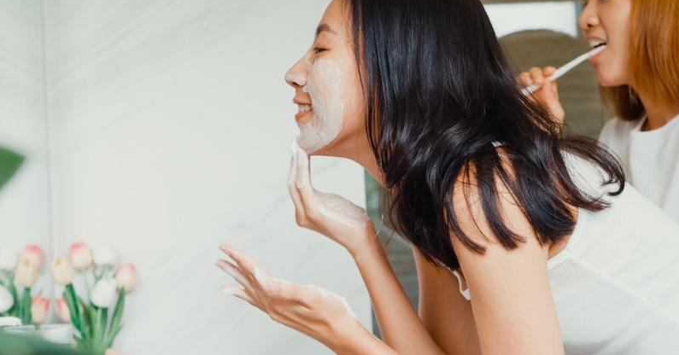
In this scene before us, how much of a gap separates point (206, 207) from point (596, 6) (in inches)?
28.1

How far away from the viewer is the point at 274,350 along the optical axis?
1549 mm

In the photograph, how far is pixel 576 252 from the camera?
0.87m

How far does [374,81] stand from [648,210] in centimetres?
31

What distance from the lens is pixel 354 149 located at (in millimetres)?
1015

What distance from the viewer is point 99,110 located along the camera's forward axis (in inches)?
61.1

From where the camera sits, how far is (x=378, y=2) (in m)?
0.95

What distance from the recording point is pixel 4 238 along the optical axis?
41.9 inches

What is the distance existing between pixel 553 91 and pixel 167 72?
25.4 inches

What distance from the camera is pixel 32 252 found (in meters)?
1.24

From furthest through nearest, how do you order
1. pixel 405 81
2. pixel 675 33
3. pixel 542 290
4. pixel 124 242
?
1. pixel 124 242
2. pixel 675 33
3. pixel 405 81
4. pixel 542 290

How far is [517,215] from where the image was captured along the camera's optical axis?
0.80 metres

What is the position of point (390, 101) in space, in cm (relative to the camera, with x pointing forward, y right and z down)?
(94, 5, -8)

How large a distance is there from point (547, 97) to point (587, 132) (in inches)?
15.1

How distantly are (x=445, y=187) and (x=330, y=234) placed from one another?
0.25 metres

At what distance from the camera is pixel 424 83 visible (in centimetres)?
93

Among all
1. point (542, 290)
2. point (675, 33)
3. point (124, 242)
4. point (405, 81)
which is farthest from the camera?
point (124, 242)

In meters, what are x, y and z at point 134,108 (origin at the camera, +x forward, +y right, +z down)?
(1.56, -0.35, -0.12)

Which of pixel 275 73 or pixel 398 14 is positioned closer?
pixel 398 14

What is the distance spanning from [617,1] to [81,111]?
89 centimetres

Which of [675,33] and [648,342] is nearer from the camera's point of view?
[648,342]

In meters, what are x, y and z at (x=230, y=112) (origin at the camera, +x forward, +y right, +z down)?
(1.56, -0.19, -0.11)

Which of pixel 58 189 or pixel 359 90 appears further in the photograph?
pixel 58 189
